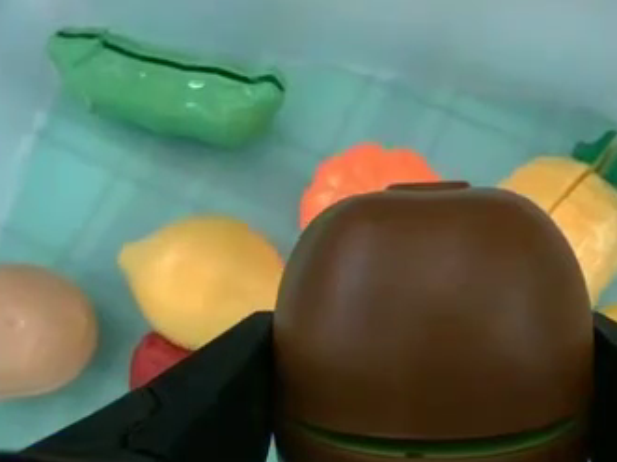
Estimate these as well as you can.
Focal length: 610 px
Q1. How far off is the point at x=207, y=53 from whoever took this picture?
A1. 259 millimetres.

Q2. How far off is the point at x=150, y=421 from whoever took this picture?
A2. 68 millimetres.

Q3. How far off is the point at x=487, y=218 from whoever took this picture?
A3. 81 millimetres.

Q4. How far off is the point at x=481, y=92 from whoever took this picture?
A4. 239 millimetres.

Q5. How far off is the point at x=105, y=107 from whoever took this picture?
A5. 233 millimetres.

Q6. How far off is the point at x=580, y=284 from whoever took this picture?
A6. 84 millimetres.

